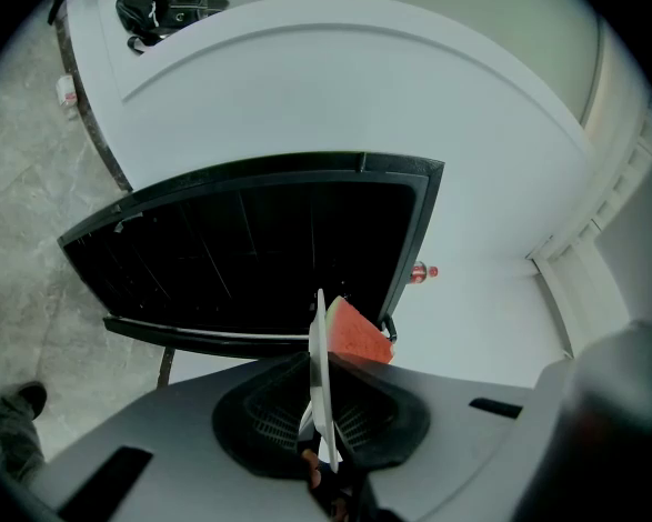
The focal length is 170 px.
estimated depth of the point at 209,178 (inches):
6.9
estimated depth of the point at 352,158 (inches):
7.1
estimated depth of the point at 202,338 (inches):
14.1
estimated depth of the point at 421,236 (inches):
9.7
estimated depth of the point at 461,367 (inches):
23.1
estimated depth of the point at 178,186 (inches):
6.8
